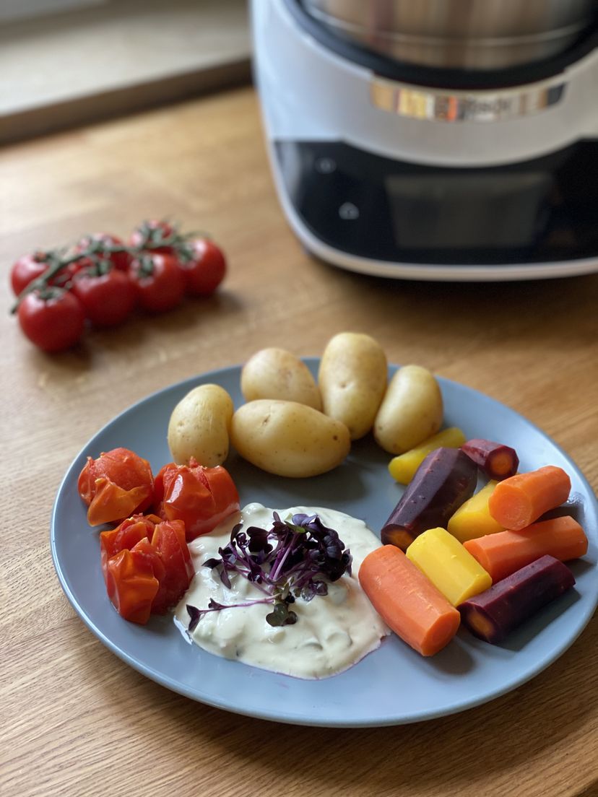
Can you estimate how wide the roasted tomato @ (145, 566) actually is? 4.1cm
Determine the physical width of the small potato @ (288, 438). 3.9cm
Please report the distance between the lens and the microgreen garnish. 60.8cm
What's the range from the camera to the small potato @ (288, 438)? 68.4cm
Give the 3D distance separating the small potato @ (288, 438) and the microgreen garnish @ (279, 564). 9.5cm
